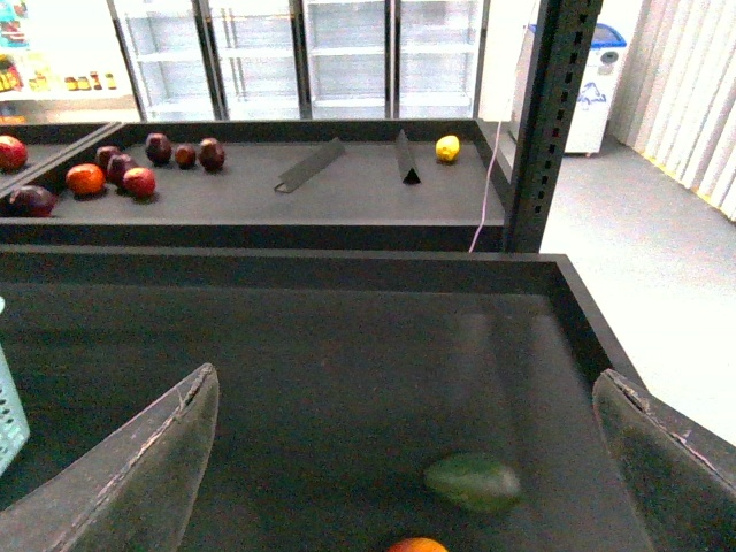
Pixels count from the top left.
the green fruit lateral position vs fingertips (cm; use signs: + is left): -9.8
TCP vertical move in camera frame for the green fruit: down
